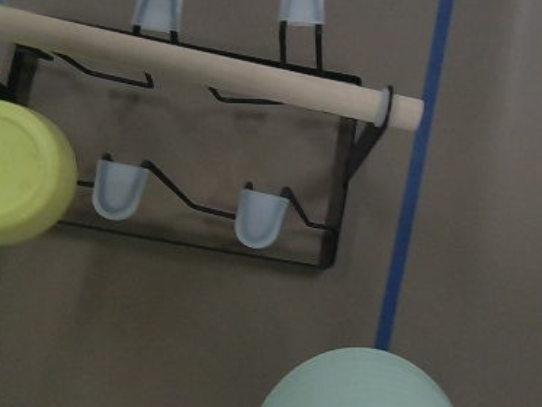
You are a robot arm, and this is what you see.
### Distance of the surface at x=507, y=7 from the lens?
Roughly 47.3 cm.

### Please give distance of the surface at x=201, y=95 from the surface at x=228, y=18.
Roughly 5.8 cm.

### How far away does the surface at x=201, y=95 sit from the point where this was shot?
Roughly 46.3 cm.

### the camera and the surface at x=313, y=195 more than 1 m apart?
Nope.

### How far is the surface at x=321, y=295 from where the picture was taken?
Roughly 44.8 cm.

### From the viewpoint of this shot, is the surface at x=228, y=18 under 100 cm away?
Yep.

